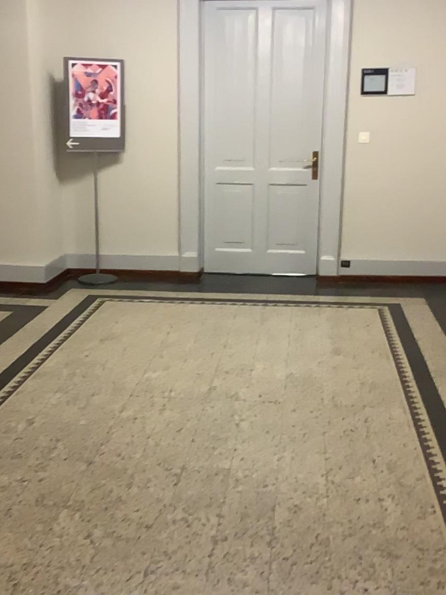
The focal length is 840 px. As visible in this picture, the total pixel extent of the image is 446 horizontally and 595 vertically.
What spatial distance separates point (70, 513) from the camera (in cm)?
312

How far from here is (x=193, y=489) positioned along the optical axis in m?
3.32

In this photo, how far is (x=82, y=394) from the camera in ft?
14.2

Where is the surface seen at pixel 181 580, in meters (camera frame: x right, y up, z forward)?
(-0.14, -0.92, 2.70)

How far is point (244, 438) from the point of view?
382cm

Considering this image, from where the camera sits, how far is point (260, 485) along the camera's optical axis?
132 inches

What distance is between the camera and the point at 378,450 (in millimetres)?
3708

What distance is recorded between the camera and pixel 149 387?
4443 mm

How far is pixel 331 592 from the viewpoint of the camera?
8.69 feet

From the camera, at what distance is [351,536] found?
9.78 ft
